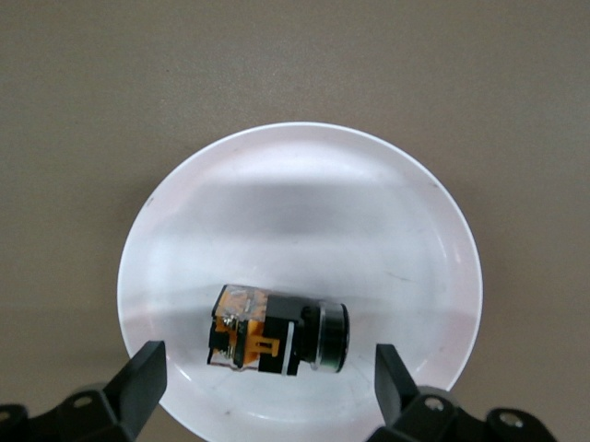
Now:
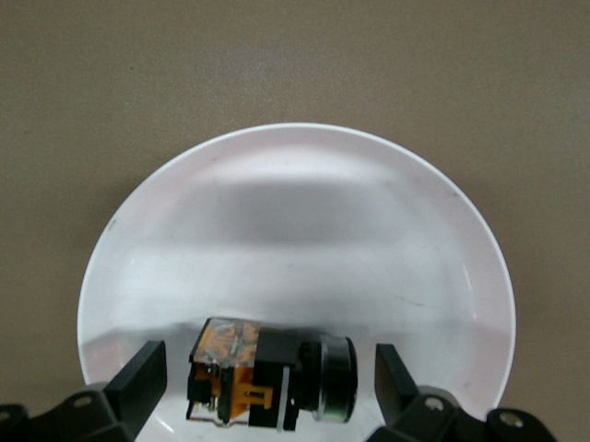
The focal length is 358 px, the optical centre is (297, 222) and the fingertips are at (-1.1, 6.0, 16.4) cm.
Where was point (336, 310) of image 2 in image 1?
[334, 282]
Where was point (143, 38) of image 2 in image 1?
[178, 45]
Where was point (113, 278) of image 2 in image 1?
[148, 249]
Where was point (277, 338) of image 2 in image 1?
[283, 302]
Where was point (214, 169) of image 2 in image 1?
[234, 159]
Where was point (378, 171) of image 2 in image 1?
[373, 165]
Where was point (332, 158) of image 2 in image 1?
[334, 153]
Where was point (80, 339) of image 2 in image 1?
[120, 308]
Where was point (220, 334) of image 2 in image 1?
[236, 297]
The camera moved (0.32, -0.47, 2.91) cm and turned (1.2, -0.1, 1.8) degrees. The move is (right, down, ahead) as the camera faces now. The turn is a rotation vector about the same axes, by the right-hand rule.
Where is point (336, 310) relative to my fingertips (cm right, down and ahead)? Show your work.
In image 1: (334, 282)
Lens distortion: small
With the camera's turn undone = (334, 282) rotated by (-1.2, 0.1, -1.8) degrees = (337, 289)
Shift in y = 289 − 310 = -21 px
Pixels from centre = 289 − 222 = 67 px
Depth = (focal length × move down − pixels from centre × move ahead) / shift = (358 × (-0.47) − 67 × 2.91) / (-21) = (-168.26 − 194.97) / (-21) = -363.23 / (-21) = 17.3 cm
Right of the camera = (x − centre x) × depth / focal length = (336 − 297) × 17.3 / 358 = 1.9 cm
Down from the camera = (y − centre y) × depth / focal length = (310 − 222) × 17.3 / 358 = 4.3 cm
Offset = (right, down, depth) − fingertips = (1.9, 4.3, 17.3) − (-1.1, 6.0, 16.4) = (3.0, -1.7, 0.9) cm
Between the fingers? maybe
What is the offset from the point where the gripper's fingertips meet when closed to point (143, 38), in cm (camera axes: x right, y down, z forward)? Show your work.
In image 1: (178, 45)
Lens distortion: small
With the camera's turn undone = (178, 45) rotated by (-1.2, 0.1, -1.8) degrees = (175, 58)
Shift in x = 175 − 143 = 32 px
Pixels from centre = 175 − 297 = -122 px
Depth = (focal length × move right − pixels from centre × move ahead) / shift = (358 × 0.32 − (-122) × 2.91) / 32 = (114.56 − (-355.02)) / 32 = 469.58 / 32 = 14.7 cm
Right of the camera ≈ -6.4 cm
Down from the camera ≈ -7.7 cm
Offset = (right, down, depth) − fingertips = (-6.4, -7.7, 14.7) − (-1.1, 6.0, 16.4) = (-5.3, -13.7, -1.7) cm
Between the fingers? no
